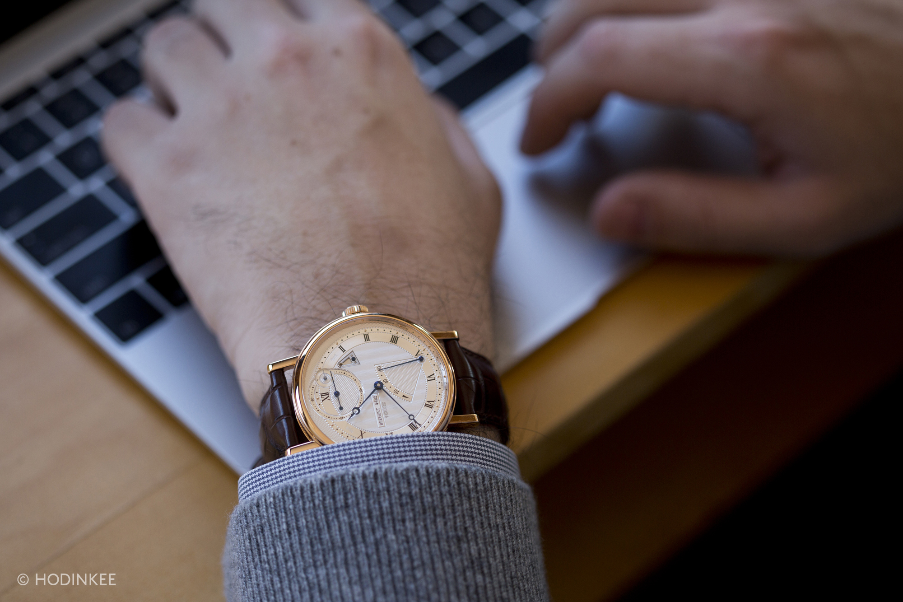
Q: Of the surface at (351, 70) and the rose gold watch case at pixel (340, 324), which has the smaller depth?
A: The rose gold watch case at pixel (340, 324)
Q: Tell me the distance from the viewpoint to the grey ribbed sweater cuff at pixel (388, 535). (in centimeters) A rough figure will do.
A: 22 centimeters
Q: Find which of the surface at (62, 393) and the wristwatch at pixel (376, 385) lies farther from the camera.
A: The surface at (62, 393)
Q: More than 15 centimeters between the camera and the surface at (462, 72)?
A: Yes
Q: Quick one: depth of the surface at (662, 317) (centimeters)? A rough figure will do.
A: 31 centimeters
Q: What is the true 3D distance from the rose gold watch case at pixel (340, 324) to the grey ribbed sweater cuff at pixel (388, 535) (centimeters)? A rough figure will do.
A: 6 centimeters
